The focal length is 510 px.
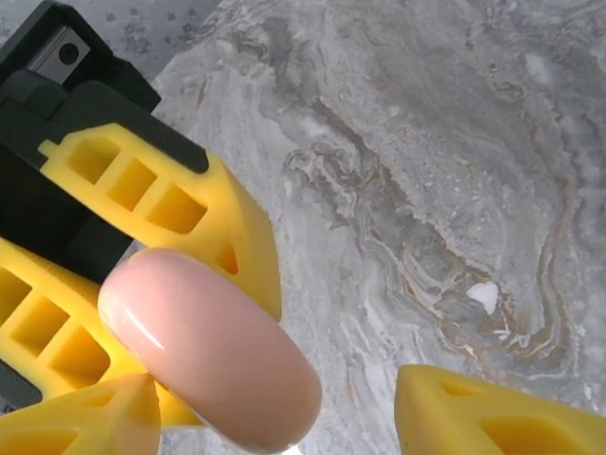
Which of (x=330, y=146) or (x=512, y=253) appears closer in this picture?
(x=512, y=253)

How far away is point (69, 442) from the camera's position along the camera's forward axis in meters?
0.070

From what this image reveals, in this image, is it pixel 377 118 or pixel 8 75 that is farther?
pixel 377 118

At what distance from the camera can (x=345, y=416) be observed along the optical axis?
358 mm

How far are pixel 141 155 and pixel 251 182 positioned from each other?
1.252ft

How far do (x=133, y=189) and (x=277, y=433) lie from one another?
0.061 meters

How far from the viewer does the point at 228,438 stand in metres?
0.093

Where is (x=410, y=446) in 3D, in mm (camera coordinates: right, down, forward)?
(18, 38, 90)

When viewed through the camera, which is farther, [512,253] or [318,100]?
[318,100]

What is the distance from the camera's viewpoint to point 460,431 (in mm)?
69

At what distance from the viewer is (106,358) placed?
0.361ft

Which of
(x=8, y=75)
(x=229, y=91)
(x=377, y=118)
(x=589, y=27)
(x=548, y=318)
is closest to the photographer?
(x=8, y=75)

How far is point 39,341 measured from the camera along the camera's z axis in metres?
0.105

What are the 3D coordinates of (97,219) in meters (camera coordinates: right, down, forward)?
(-0.064, -0.003, 0.154)

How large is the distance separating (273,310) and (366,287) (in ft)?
0.934

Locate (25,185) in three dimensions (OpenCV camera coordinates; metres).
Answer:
(-0.075, -0.011, 0.131)

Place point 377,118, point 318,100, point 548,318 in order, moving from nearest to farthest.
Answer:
point 548,318 → point 377,118 → point 318,100

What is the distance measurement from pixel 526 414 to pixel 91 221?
129 mm

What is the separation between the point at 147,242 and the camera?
4.30 inches

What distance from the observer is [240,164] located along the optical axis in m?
0.514

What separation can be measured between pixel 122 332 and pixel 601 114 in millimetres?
361

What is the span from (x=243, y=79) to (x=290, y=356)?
0.517 metres

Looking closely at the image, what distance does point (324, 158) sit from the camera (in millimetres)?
459
